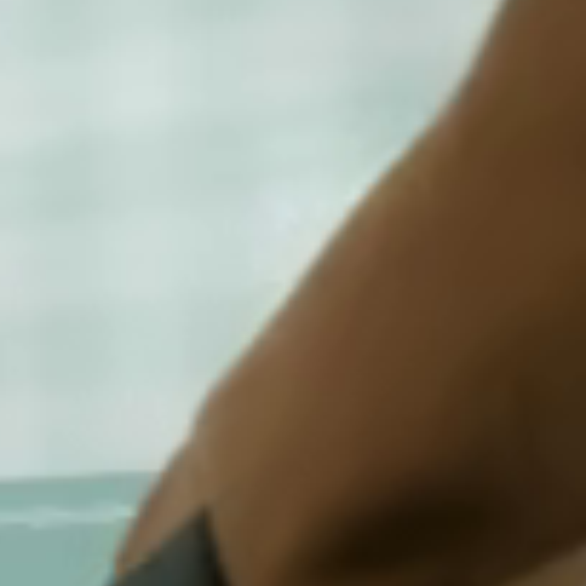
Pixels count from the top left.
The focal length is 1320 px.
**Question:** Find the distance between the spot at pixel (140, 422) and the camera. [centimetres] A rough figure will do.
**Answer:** 60 centimetres.

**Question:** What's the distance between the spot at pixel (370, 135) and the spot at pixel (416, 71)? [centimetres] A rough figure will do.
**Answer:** 3 centimetres.

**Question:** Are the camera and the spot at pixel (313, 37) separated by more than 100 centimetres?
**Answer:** No.

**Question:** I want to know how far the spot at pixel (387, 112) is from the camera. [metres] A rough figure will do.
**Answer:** 0.54 metres.

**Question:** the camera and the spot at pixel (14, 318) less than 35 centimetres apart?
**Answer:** No.

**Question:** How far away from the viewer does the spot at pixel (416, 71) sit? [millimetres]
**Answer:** 534 millimetres.

